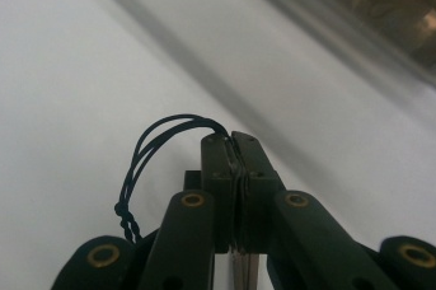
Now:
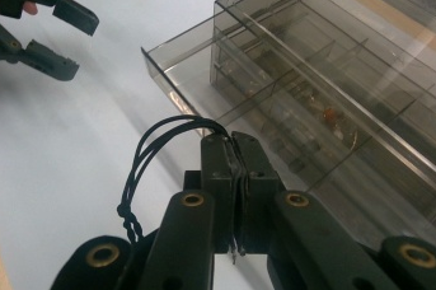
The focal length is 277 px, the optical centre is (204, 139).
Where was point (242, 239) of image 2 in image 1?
on the gripper
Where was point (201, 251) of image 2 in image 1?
on the gripper
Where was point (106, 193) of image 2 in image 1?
[17, 33]
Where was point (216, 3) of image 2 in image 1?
out of view
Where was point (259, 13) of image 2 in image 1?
out of view
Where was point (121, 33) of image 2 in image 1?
out of view
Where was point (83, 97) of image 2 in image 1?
out of view
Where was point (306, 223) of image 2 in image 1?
on the gripper
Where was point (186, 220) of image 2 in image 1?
on the gripper
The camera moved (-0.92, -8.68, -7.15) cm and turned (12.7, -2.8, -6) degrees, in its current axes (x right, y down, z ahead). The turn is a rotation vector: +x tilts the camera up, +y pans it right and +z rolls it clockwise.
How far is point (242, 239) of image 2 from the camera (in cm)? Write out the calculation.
Match in image 1: it moves with the camera, so can't triangulate
Estimated depth ≈ 8.0 cm
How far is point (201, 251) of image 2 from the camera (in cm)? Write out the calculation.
Match in image 1: it moves with the camera, so can't triangulate
Estimated depth ≈ 5.5 cm
